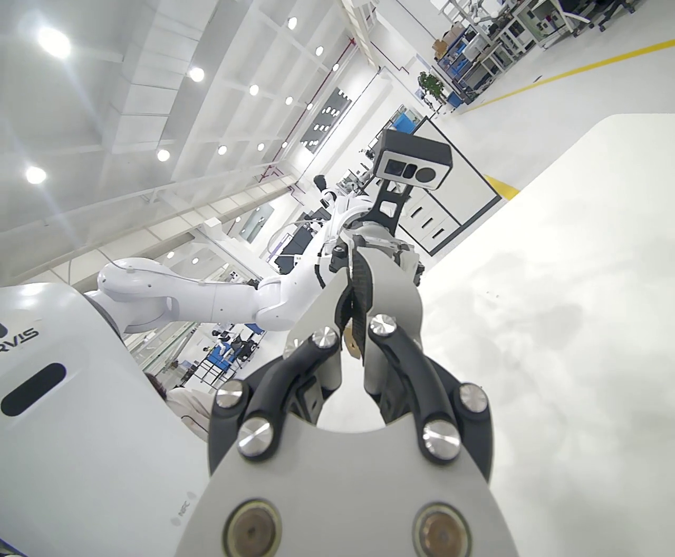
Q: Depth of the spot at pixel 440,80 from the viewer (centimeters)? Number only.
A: 533
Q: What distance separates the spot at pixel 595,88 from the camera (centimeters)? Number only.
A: 187
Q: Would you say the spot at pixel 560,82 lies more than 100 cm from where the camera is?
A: yes
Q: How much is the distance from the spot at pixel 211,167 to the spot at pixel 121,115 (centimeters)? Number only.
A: 211
